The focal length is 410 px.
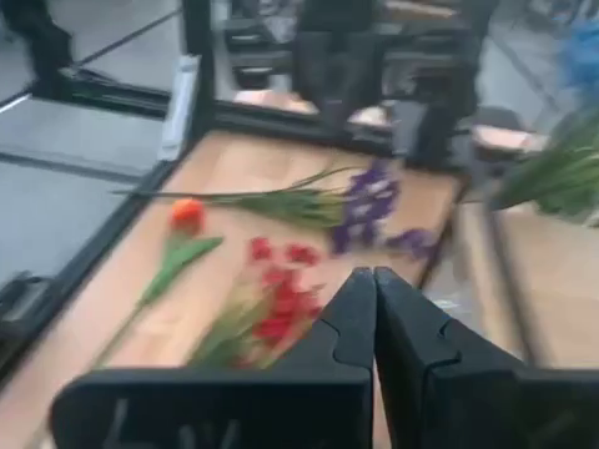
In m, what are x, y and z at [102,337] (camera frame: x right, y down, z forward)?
(-0.160, 0.092, 0.343)

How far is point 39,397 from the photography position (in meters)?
0.302

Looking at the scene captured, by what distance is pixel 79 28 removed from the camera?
3.231 m

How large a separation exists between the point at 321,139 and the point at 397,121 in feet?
0.476

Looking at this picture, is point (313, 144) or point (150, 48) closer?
point (313, 144)

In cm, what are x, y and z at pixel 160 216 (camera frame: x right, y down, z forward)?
(-15.5, -0.9, 46.9)

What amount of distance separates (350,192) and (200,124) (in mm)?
258

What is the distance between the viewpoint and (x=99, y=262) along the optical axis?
1.356ft

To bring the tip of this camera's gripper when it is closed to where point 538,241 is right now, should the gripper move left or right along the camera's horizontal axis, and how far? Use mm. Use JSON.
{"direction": "right", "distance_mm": 134}

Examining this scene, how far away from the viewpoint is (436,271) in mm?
326

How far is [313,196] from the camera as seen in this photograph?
1.591 ft

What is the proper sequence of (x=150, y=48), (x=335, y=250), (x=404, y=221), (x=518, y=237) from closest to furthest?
(x=518, y=237) < (x=335, y=250) < (x=404, y=221) < (x=150, y=48)

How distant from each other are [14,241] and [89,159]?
22.22 inches

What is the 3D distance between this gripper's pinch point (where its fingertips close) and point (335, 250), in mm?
336

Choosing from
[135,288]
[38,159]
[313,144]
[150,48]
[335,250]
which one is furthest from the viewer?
[150,48]

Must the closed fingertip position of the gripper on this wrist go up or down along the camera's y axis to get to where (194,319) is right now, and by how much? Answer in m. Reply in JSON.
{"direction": "down", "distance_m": 0.066}

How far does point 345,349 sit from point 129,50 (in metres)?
3.443

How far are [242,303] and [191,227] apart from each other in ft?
0.359

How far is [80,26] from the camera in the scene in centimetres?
325.5

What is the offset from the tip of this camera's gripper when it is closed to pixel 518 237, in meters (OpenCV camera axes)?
(0.121, -0.009, 0.140)

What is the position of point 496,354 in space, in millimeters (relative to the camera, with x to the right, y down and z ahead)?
(31, 20, 61)

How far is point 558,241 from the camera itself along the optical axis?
0.248m

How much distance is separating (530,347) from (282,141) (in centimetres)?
49.5

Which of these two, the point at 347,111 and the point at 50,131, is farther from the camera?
the point at 50,131

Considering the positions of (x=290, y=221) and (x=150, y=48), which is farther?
(x=150, y=48)

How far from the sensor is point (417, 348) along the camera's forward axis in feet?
0.212

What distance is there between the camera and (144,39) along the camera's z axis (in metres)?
3.229
